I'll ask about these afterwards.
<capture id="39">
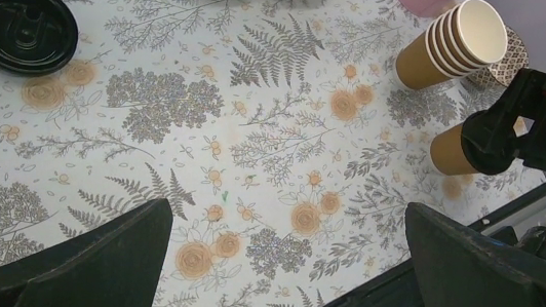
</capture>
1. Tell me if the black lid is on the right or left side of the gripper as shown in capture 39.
left
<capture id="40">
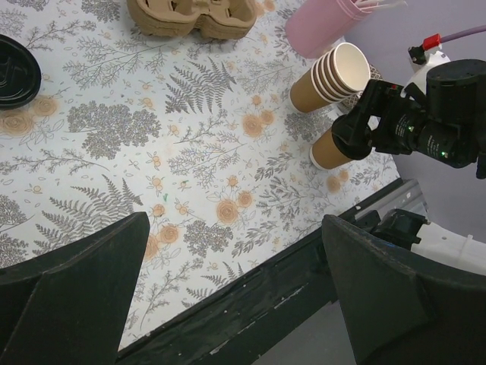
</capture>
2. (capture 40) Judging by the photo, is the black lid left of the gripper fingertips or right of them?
left
